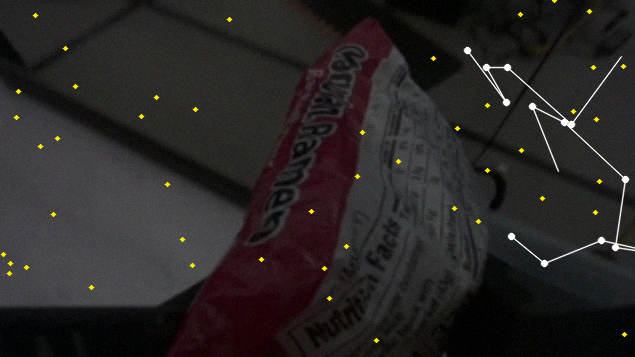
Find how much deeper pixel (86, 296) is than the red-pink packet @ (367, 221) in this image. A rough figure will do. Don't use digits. Nine inches
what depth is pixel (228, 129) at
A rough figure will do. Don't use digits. Fifty-five inches
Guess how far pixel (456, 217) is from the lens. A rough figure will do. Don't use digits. Three inches
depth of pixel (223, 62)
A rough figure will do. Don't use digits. Sixty-three inches
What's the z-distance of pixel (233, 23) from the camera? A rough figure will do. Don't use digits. Seventy inches
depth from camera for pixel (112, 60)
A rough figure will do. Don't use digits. Sixty-one inches
